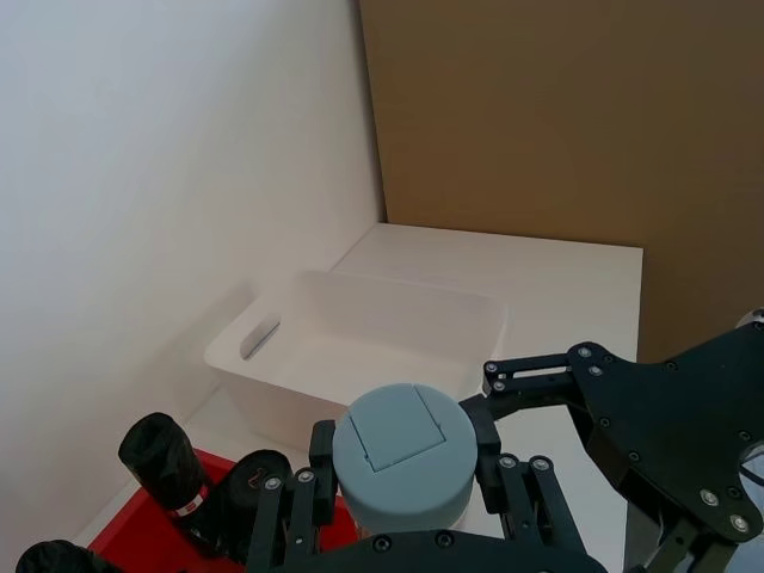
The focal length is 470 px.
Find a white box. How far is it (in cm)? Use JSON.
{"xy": [314, 345], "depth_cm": 66.3}
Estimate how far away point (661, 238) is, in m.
0.74
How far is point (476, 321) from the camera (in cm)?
55.8
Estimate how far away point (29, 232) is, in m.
0.40
